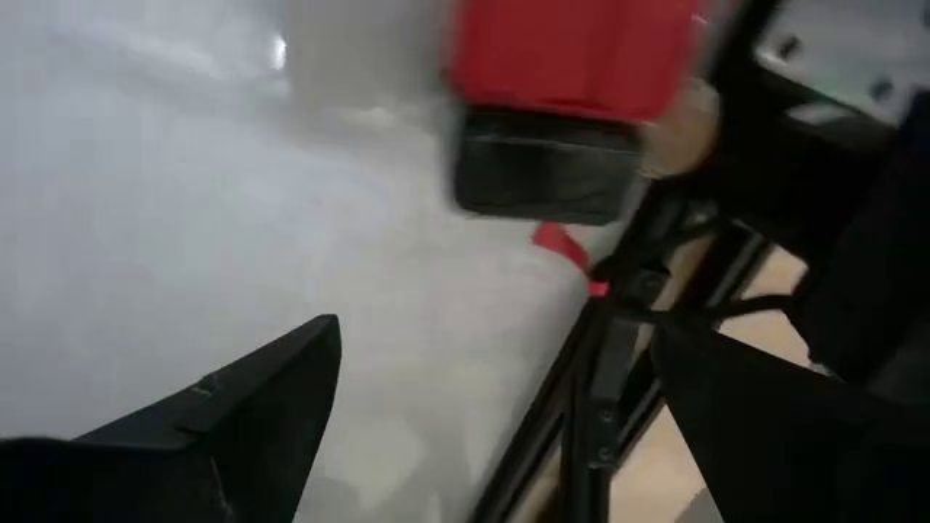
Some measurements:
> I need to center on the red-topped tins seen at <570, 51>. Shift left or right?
right
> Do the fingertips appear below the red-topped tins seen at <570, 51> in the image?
yes
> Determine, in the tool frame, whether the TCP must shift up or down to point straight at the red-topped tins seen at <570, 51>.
up
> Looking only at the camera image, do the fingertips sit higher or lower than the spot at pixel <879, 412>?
higher
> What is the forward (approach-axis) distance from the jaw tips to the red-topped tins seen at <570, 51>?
41 mm
